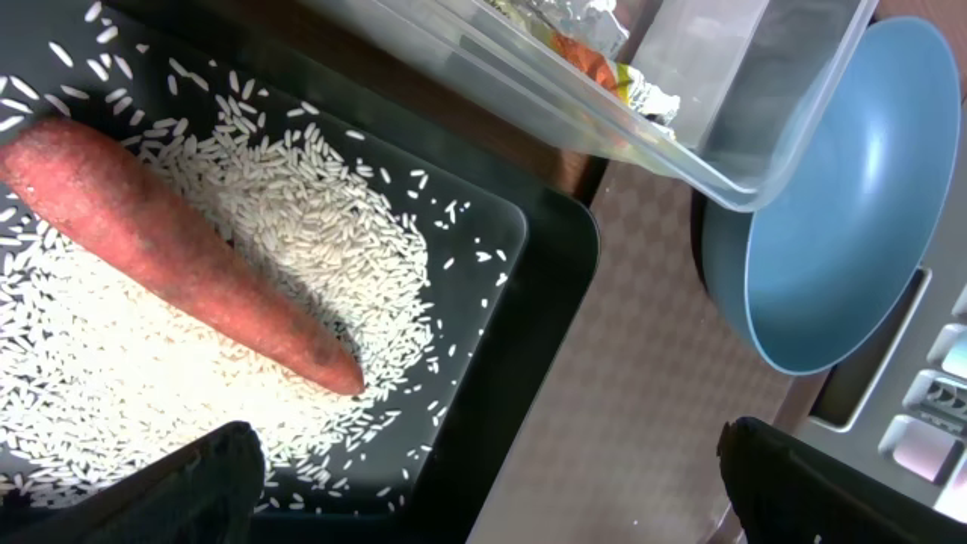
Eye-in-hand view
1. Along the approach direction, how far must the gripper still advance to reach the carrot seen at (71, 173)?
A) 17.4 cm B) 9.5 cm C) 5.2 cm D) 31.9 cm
C)
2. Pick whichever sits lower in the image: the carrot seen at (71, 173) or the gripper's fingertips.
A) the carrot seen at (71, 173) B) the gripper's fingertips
B)
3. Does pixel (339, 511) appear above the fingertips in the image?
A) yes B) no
B)
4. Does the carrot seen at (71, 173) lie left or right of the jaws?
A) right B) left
B)
